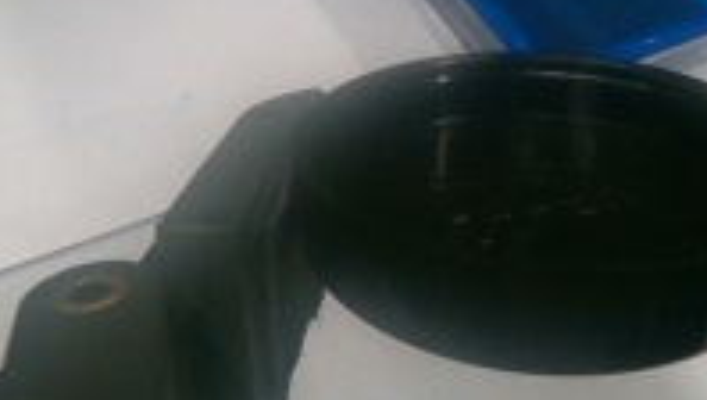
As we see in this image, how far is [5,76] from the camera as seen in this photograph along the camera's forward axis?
0.217 meters

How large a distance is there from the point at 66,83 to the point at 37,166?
0.092ft

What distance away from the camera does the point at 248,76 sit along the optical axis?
0.223 m

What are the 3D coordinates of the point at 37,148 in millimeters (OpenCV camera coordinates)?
(-77, -14, 204)

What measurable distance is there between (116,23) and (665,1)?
6.71 inches

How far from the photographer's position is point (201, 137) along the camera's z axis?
0.689 ft

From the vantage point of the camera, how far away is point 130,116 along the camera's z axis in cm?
21.3

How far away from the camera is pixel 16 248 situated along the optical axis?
18.8cm

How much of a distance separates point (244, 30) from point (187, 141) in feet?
0.146

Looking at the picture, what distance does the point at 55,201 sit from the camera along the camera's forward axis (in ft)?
0.641

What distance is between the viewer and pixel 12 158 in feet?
0.663

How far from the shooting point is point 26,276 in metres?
0.184

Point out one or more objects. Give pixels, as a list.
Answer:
- black cap [551, 212]

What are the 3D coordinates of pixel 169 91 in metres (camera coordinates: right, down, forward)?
(-0.049, -0.030, 0.218)
